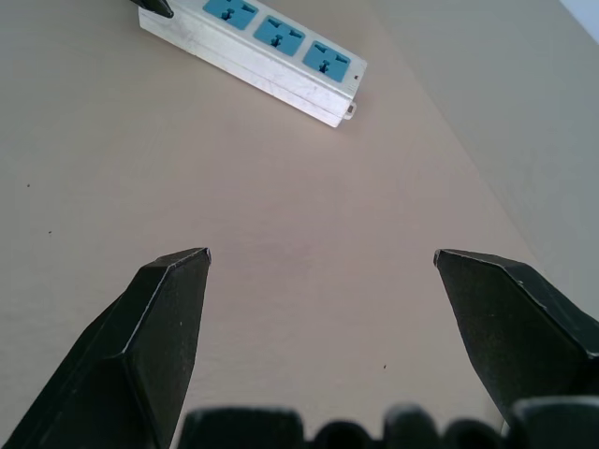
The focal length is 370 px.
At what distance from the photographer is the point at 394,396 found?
223 mm

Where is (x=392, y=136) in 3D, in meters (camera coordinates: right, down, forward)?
(0.086, -0.077, 0.327)

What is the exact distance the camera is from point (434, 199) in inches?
12.20

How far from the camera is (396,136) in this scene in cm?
32.8

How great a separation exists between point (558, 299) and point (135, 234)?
20.6cm

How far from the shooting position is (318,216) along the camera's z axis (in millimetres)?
265

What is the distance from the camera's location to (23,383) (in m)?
0.17

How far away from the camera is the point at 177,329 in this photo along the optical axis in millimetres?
77

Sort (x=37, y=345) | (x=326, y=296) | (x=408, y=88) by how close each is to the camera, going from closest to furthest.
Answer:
1. (x=37, y=345)
2. (x=326, y=296)
3. (x=408, y=88)

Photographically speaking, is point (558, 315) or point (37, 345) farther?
point (37, 345)

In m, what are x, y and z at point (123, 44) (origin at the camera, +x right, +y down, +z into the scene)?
(-0.127, -0.132, 0.272)

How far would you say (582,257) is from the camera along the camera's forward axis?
33.8cm

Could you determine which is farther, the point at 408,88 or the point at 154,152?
the point at 408,88

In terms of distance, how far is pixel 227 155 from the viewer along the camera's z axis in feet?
0.86

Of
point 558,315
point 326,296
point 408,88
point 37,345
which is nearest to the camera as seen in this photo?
point 558,315

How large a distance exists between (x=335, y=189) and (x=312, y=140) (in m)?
0.04

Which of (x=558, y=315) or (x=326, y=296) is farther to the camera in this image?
(x=326, y=296)

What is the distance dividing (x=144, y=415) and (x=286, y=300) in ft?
0.56

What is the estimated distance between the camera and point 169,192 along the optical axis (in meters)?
0.23

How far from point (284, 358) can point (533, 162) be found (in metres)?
0.33

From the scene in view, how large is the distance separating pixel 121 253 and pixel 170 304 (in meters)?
0.15

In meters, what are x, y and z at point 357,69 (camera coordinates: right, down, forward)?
(0.050, -0.123, 0.298)

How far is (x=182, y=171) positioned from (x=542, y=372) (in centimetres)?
22.3
